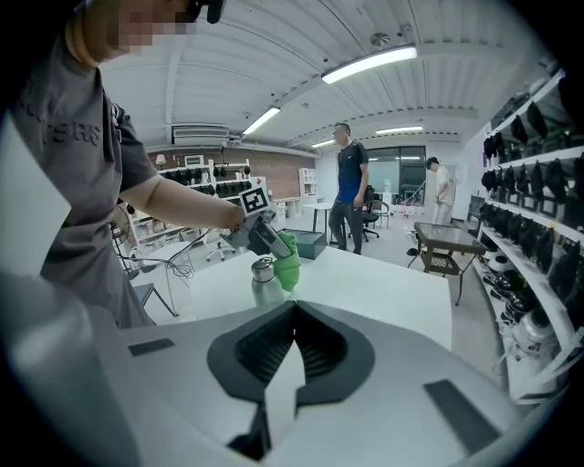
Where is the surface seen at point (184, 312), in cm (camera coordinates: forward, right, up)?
(114.5, -120.7, -85.1)

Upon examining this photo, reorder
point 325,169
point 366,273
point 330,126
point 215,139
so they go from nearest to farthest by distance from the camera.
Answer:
1. point 366,273
2. point 215,139
3. point 330,126
4. point 325,169

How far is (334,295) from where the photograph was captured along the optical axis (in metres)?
0.372

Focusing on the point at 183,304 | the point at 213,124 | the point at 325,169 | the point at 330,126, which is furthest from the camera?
the point at 325,169

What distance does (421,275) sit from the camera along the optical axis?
14.70 inches

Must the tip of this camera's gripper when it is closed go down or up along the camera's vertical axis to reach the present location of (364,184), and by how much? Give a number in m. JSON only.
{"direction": "up", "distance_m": 0.577}

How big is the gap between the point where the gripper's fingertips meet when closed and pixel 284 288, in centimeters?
26.4

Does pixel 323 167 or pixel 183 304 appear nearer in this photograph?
pixel 183 304

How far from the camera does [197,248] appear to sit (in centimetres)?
279.4

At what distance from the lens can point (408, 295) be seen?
31.3 cm

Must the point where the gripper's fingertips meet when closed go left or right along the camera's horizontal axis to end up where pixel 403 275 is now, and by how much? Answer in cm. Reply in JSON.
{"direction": "right", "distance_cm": 38.6}

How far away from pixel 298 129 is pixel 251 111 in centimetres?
169.7

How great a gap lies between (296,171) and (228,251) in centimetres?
421.3

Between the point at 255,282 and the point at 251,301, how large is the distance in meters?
0.113

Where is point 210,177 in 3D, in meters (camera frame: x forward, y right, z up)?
(2.852, -2.034, 1.369)

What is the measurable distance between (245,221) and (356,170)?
1.479m

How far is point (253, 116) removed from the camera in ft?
8.424

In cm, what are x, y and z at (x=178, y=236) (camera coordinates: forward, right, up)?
(263.7, -271.6, -4.9)

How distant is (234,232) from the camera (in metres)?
0.321

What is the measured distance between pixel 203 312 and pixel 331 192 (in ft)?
19.456

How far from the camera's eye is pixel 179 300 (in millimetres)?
1300

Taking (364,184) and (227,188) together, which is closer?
(364,184)

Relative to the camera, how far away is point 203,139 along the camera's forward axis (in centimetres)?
257.5

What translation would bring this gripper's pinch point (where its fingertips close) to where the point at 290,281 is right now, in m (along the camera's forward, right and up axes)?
(0.237, -0.005, -0.067)

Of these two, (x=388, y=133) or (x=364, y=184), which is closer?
(x=364, y=184)

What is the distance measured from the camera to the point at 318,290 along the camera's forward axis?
0.397 metres

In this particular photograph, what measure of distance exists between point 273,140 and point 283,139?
35.7 cm
